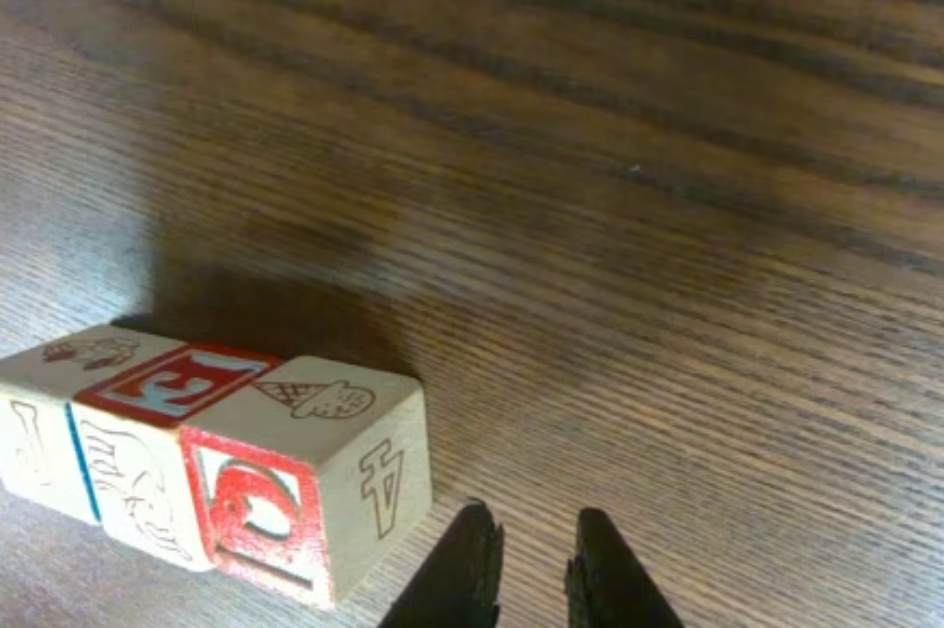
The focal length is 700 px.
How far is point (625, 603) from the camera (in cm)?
6.6
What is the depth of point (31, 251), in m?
0.174
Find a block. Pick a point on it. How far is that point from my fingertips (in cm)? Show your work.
Where the fingertips would meet: pixel (528, 541), depth ≈ 9.5 cm
Block: pixel (29, 383), depth ≈ 13.6 cm
Ahead = object depth - fingertip depth = 13.6 - 9.5 = 4.1 cm
Right of the fingertips ≈ -9.8 cm
Down from the fingertips ≈ -1.6 cm
Total distance = sqrt(ahead^2 + right^2 + down^2) = sqrt(4.1^2 + (-9.8)^2 + (-1.6)^2) = 10.7 cm
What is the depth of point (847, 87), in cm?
8.8
